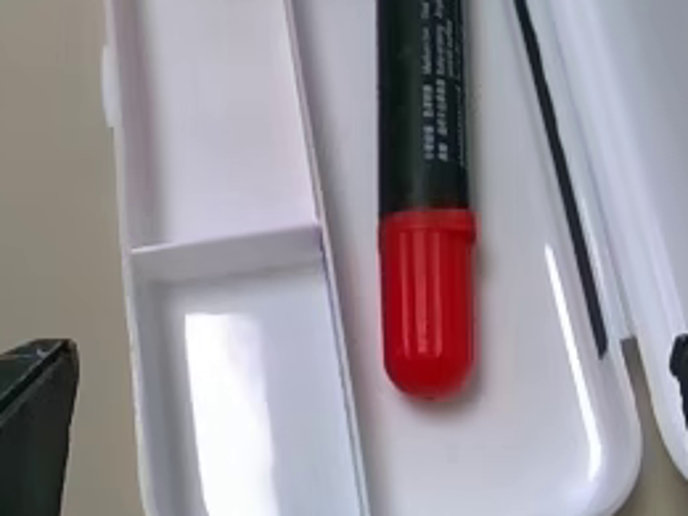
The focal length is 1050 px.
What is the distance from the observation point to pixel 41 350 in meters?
0.112

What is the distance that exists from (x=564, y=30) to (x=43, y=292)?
11.3 cm

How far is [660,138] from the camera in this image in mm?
182

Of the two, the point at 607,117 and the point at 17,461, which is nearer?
the point at 17,461

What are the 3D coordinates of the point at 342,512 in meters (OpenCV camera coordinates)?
(0.000, 0.044, 0.179)

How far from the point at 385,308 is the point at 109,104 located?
70 mm

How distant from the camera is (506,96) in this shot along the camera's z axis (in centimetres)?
21.0

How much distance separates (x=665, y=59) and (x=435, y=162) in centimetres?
4.3

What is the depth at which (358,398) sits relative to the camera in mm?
188

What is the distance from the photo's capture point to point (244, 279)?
0.199 m

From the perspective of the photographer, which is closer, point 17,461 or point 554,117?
point 17,461

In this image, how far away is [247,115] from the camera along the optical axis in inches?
8.31

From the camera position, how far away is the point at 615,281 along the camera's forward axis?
18.6cm

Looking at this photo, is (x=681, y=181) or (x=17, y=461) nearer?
(x=17, y=461)

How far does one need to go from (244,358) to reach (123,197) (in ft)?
0.131

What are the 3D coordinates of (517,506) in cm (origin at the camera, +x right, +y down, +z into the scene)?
(2.9, 4.2, 17.7)

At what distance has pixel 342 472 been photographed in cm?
18.2

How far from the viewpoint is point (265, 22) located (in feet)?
0.723

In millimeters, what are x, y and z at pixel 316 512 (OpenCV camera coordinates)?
(-5, 44, 180)

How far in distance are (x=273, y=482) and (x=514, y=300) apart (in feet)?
0.181
